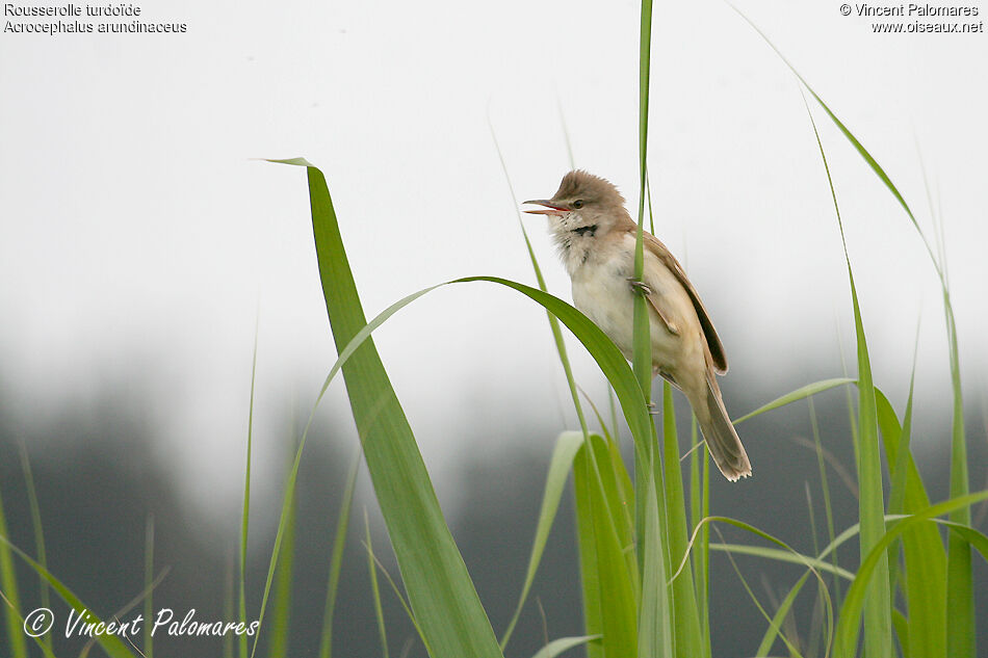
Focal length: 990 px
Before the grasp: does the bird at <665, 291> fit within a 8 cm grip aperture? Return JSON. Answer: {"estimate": true}
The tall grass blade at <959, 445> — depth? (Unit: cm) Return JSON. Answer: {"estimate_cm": 40.4}
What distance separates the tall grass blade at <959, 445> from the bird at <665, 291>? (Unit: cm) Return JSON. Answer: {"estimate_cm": 15.9}
